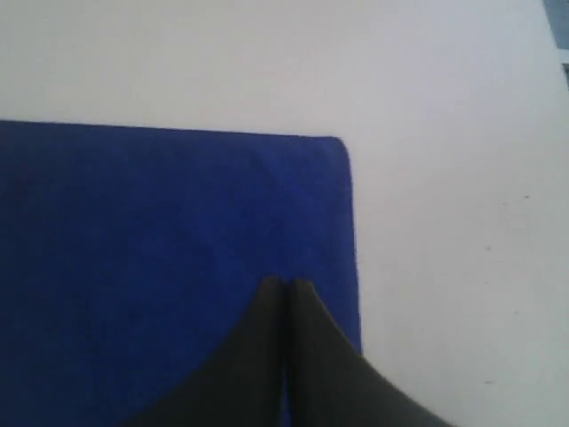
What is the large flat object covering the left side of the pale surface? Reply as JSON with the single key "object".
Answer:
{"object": "cloth"}
Which is farther away in this picture, the towel at 161,250 or the spot at pixel 528,203?
Answer:
The spot at pixel 528,203
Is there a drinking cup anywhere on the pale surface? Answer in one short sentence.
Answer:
No, there is no cup on the surface.
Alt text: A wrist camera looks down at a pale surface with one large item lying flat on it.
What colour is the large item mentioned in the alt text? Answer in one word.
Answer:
Blue
